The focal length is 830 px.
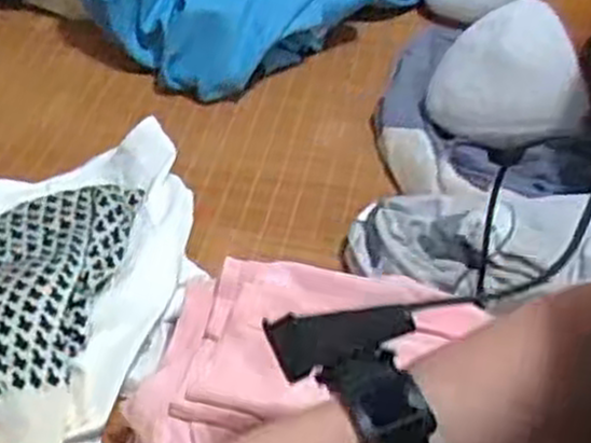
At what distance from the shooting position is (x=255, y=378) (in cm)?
57.8

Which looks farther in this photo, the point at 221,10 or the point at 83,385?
the point at 221,10

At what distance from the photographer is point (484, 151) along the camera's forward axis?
887 mm

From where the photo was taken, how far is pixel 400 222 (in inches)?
31.81

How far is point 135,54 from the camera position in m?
1.010

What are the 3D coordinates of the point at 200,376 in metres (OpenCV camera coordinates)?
(-0.069, 0.110, 0.600)

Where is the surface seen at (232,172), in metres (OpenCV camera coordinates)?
(-0.067, -0.051, 0.883)

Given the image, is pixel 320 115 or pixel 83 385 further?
pixel 320 115

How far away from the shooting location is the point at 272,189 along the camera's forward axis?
0.873 m

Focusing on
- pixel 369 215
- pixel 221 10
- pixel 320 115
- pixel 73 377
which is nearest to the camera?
pixel 73 377

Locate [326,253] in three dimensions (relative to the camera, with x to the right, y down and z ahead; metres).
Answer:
(0.027, 0.031, 0.847)

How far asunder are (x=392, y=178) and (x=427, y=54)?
0.213m

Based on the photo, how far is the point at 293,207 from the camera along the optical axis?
868 millimetres

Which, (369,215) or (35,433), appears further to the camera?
(369,215)

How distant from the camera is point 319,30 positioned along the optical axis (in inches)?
40.78

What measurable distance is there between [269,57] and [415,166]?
232 mm

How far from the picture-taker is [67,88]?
102.0 centimetres

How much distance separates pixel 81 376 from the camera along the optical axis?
65.6 centimetres

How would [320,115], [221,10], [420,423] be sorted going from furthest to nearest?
[320,115]
[221,10]
[420,423]

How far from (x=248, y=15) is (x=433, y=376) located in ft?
2.063

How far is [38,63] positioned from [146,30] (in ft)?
0.520

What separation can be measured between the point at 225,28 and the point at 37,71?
263 millimetres

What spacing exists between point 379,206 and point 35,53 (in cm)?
51.2
